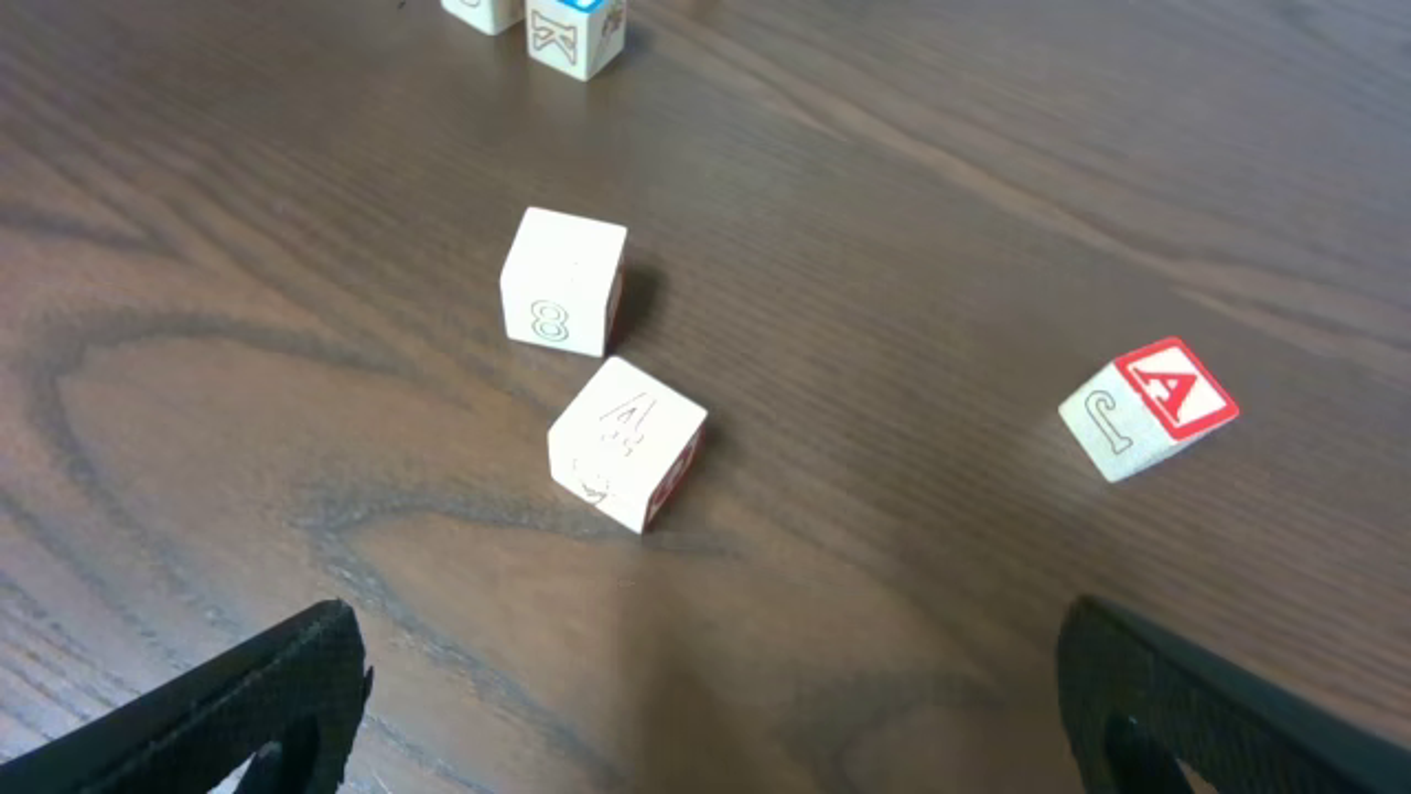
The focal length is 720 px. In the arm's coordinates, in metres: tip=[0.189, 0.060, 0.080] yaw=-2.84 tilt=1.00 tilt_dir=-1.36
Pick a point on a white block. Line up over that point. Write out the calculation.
White block: at (625, 437)
Spot straight below the gripper: (647, 739)
Offset right in the picture ≈ -0.011 m
Offset up in the picture ≈ 0.063 m
Picture right, in the arm's axes = (cos(yaw), sin(yaw)) = (cos(-2.84), sin(-2.84)) = (-0.955, -0.297)
Picture up, in the arm's axes = (-sin(yaw), cos(yaw)) = (0.297, -0.955)
Move = offset right * picture right + offset up * picture up = -0.011 * (-0.955, -0.297) + 0.063 * (0.297, -0.955) = (0.029, -0.057) m
Goal = tip + move = (0.189, 0.060) + (0.029, -0.057) = (0.218, 0.003) m
Distance to move = sqrt(0.029^2 + (-0.057)^2) = 0.064 m
Already lined up (within 0.02 m)? 0.064 >= 0.02, so no
